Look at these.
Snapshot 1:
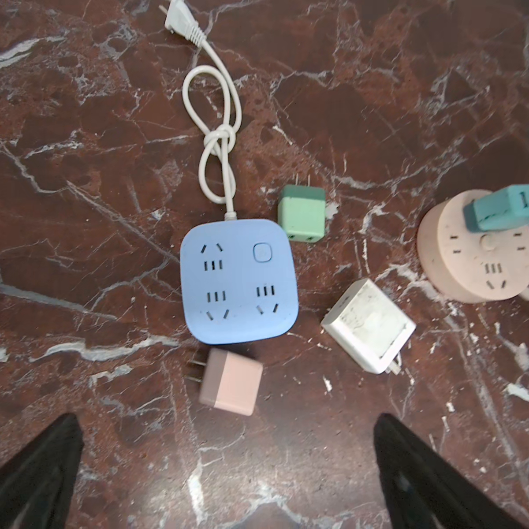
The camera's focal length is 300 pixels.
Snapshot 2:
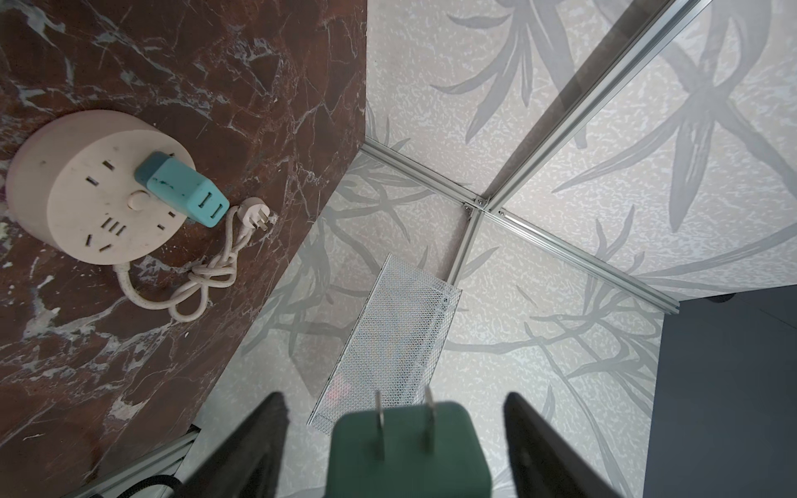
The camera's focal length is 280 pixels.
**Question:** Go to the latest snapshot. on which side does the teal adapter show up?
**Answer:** Left

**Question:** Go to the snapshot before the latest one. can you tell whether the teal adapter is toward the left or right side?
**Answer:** Right

